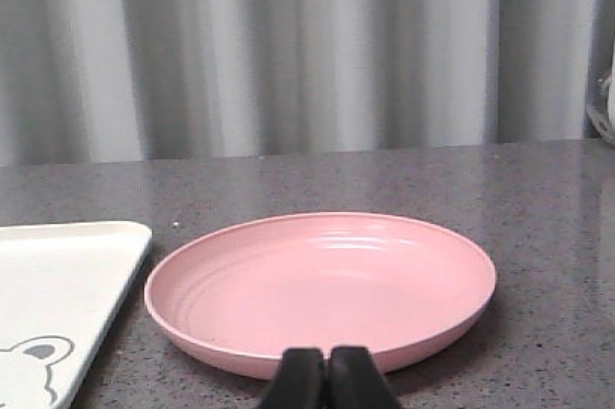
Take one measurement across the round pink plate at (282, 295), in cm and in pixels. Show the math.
Physical span ≈ 18.5 cm
Edges: (146, 304), (495, 283)
Span in the image = √((495 - 146)² + (304 - 283)²) = 350 px
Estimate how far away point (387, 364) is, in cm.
34.4
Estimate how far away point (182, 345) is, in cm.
36.1
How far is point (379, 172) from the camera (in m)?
0.708
